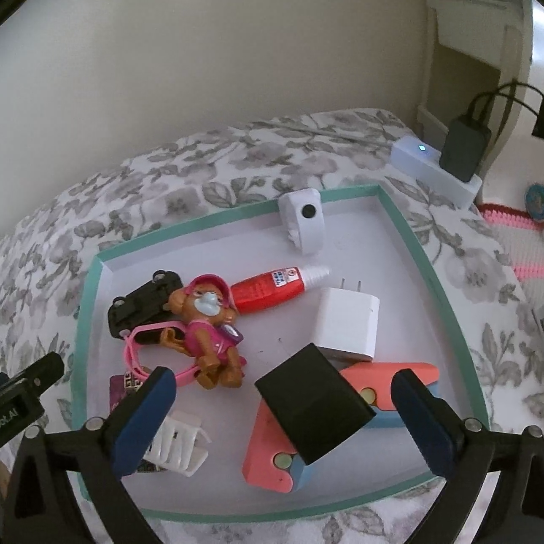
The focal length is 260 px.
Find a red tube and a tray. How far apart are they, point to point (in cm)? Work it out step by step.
Red tube: pixel (273, 285), depth ≈ 18.1 cm
Tray: pixel (403, 298), depth ≈ 18.6 cm
Difference across the image ≈ 10.1 cm
Depth difference = 18.6 − 18.1 = 0.5 cm
Straight-line distance = √(difference across the image² + depth difference²) = √(10.1² + 0.5²) = 10.1 cm
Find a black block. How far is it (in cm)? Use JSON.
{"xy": [315, 413], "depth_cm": 11.1}
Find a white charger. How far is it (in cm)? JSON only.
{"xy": [346, 325], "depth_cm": 15.4}
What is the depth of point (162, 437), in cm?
11.4
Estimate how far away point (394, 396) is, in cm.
9.5
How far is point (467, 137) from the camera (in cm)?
17.0
